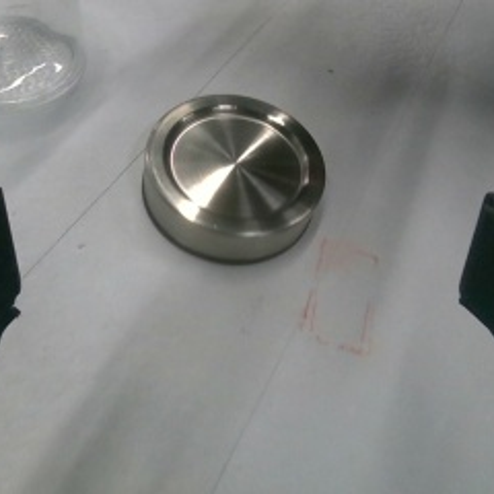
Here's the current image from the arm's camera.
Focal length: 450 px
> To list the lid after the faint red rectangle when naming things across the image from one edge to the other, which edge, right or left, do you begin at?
right
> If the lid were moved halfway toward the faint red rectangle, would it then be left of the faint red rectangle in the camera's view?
yes
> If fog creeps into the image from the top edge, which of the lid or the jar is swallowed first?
the jar
